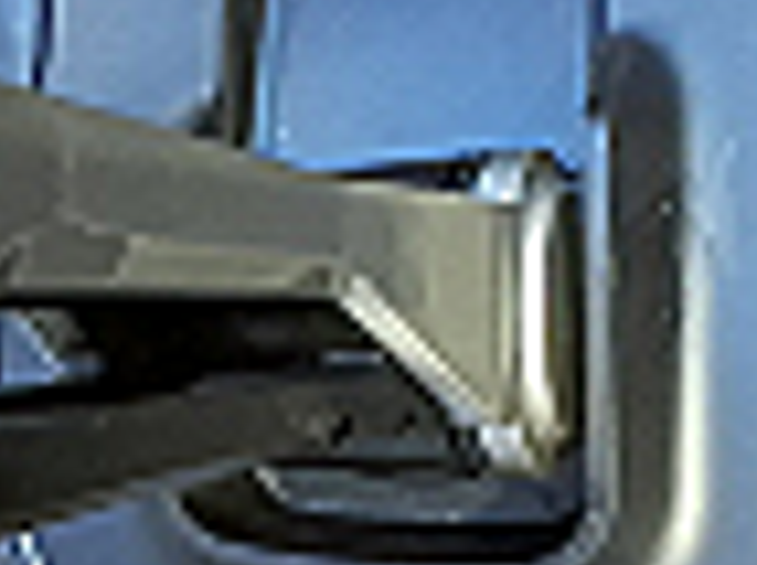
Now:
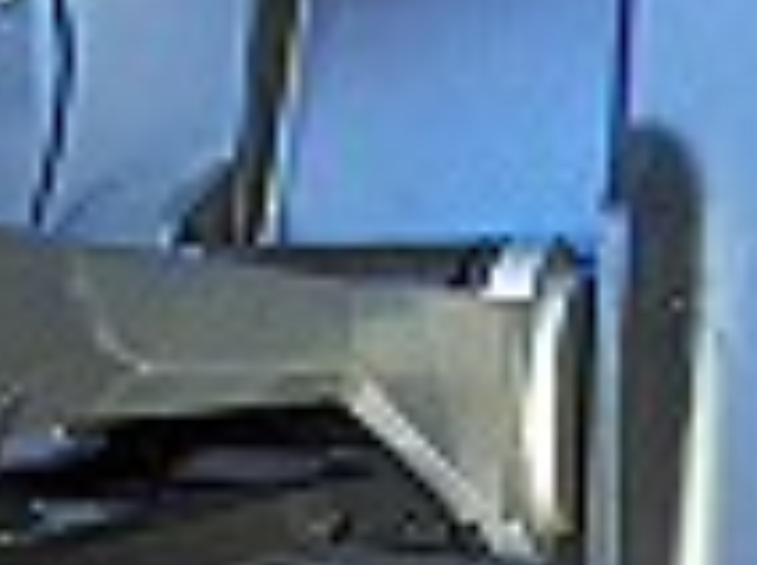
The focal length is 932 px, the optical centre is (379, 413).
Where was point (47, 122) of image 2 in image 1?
[27, 74]
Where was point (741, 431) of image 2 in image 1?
[732, 331]
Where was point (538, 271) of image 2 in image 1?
[525, 174]
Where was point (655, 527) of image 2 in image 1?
[652, 432]
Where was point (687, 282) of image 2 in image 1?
[674, 185]
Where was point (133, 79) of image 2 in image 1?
[110, 25]
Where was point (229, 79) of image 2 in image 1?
[206, 18]
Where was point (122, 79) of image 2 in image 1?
[100, 26]
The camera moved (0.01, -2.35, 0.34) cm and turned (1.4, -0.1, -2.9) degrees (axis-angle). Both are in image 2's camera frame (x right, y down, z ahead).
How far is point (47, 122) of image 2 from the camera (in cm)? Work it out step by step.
Same point in image 1: (27, 74)
Lens distortion: small
With the camera's turn undone = (27, 74) rotated by (-1.4, 0.1, 2.9) degrees = (49, 83)
Parallax in y = 83 - 122 = -39 px
Pixels from centre = 83 - 413 = -330 px
Depth = (focal length · move down - pixels from centre · move ahead) / parallax = (932 · (-2.35) - (-330) · 0.34) / (-39) = (-2190.2 - (-112.2)) / (-39) = -2078 / (-39) = 53.3 cm
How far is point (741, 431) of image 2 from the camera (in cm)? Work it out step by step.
Same point in image 1: (732, 331)
Lens distortion: small
With the camera's turn undone = (732, 331) rotated by (-1.4, 0.1, 2.9) degrees = (736, 372)
Parallax in y = 372 - 431 = -59 px
Pixels from centre = 372 - 413 = -41 px
Depth = (focal length · move down - pixels from centre · move ahead) / parallax = (932 · (-2.35) - (-41) · 0.34) / (-59) = (-2190.2 - (-13.94)) / (-59) = -2176.26 / (-59) = 36.9 cm
